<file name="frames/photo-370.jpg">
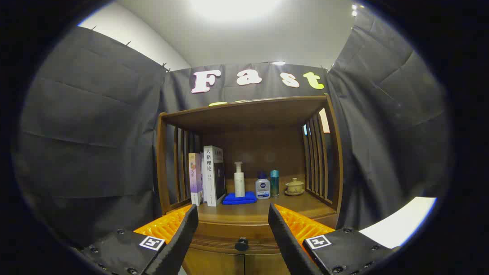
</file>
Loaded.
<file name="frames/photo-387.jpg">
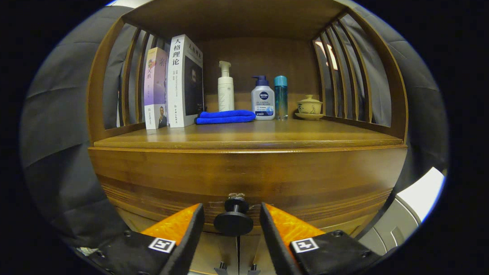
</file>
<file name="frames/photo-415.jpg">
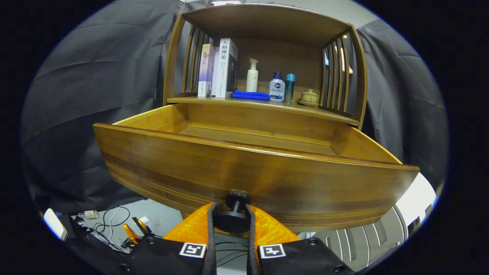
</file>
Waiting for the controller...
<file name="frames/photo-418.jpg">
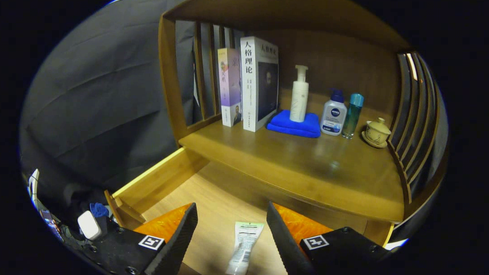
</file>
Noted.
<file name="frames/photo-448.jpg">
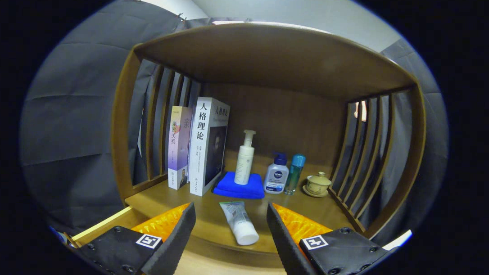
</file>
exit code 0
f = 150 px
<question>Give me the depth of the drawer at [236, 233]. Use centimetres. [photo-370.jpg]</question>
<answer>approximately 32 centimeters</answer>
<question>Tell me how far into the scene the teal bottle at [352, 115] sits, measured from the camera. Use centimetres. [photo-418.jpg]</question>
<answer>approximately 29 centimeters</answer>
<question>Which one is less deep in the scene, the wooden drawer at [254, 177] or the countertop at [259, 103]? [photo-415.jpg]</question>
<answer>the wooden drawer</answer>
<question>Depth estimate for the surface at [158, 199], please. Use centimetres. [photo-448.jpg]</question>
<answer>approximately 27 centimeters</answer>
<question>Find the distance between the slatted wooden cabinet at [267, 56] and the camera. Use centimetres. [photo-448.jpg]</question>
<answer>approximately 25 centimeters</answer>
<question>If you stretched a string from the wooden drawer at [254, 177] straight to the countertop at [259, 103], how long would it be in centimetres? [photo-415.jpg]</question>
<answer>approximately 25 centimeters</answer>
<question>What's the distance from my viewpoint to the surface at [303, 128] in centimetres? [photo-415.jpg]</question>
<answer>approximately 43 centimeters</answer>
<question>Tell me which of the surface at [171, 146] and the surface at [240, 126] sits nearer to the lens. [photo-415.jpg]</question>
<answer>the surface at [171, 146]</answer>
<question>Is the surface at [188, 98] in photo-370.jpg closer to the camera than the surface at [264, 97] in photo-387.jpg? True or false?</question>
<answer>false</answer>
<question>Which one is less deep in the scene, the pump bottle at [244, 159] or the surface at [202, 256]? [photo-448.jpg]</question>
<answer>the surface at [202, 256]</answer>
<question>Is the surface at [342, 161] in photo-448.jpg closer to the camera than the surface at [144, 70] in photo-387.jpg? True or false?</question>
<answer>false</answer>
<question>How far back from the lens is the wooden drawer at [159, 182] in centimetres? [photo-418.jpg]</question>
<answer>approximately 29 centimeters</answer>
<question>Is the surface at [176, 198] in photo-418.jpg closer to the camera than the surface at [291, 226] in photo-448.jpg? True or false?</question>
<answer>false</answer>
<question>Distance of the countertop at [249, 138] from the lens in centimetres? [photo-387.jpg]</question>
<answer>approximately 17 centimeters</answer>
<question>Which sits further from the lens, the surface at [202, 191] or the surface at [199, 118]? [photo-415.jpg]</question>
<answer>the surface at [199, 118]</answer>
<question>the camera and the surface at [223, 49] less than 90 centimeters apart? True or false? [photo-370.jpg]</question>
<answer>false</answer>
